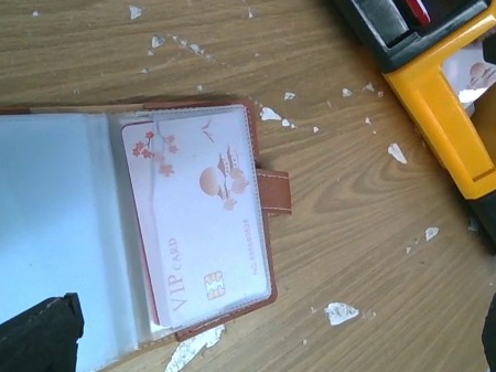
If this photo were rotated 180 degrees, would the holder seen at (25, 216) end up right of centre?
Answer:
yes
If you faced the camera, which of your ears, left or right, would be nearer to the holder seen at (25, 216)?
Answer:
right
